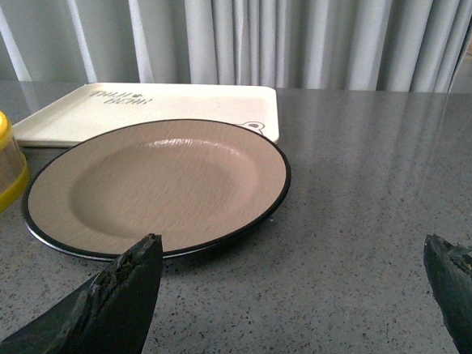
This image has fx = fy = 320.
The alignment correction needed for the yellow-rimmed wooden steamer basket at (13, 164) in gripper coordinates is 26.3 cm left and 8.9 cm down.
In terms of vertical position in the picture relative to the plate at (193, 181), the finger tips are further down.
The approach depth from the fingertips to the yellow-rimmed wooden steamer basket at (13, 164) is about 21.3 cm.
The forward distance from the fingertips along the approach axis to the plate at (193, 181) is 19.6 cm.
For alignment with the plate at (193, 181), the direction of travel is left.
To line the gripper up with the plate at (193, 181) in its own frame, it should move 7.4 cm left and 9.9 cm down.
